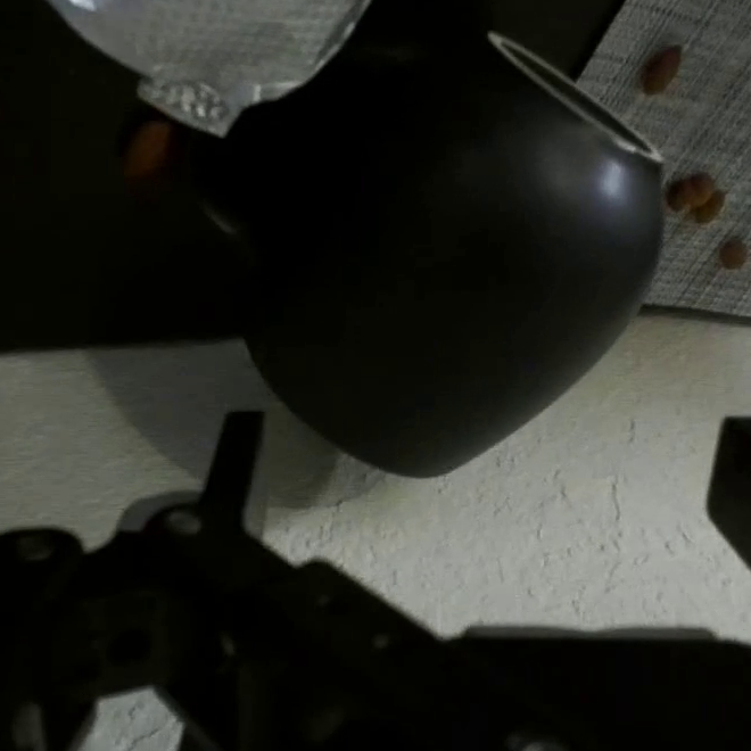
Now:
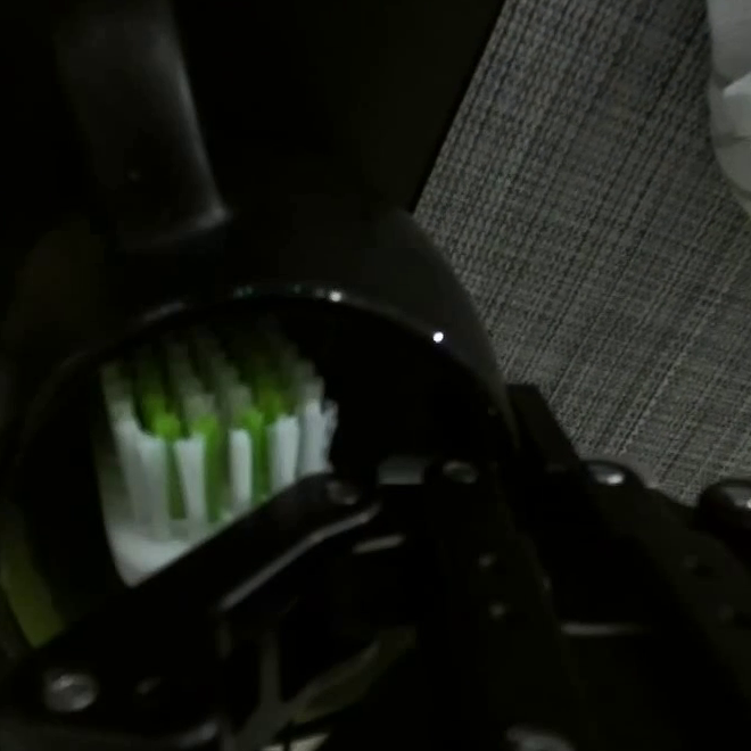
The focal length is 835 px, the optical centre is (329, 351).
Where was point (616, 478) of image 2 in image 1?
on the gripper
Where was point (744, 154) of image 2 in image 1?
out of view
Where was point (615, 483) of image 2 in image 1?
on the gripper
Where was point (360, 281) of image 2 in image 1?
moved
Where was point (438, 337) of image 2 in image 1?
moved
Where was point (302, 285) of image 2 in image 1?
moved
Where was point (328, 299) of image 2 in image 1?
moved
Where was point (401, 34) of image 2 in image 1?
out of view
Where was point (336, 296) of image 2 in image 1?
out of view
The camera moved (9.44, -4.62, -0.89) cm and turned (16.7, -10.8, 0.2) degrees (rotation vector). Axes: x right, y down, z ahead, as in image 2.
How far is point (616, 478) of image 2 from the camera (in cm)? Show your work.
Same point in image 1: it moves with the camera, so can't triangulate
Depth by eye ~ 12.8 cm
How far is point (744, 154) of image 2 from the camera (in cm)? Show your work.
Same point in image 1: out of view, so can't triangulate
Depth by eye ~ 22.5 cm
